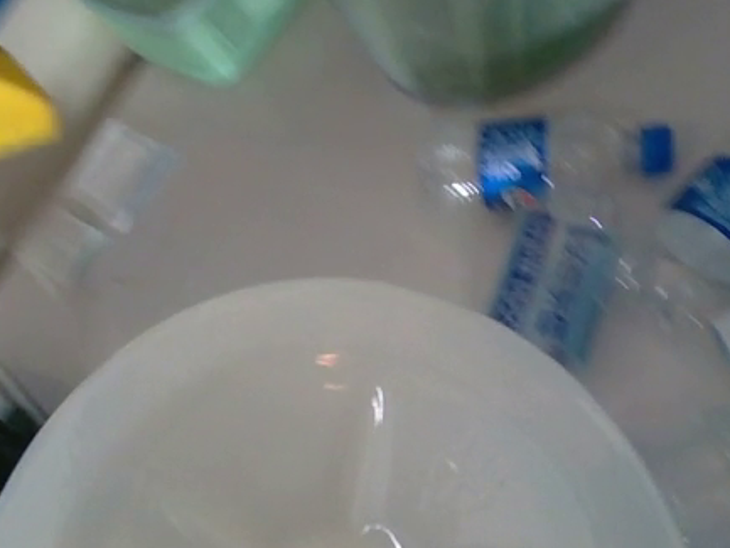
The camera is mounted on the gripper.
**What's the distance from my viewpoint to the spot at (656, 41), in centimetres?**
Estimated at 47.7 centimetres.

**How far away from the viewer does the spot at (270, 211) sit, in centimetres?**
Its depth is about 56.8 centimetres.

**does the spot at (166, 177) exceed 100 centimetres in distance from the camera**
Nope

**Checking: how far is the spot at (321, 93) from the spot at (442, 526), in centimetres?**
It's about 56.9 centimetres.

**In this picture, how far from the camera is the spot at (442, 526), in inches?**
2.6 inches.

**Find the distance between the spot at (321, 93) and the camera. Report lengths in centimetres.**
That's 60.1 centimetres.

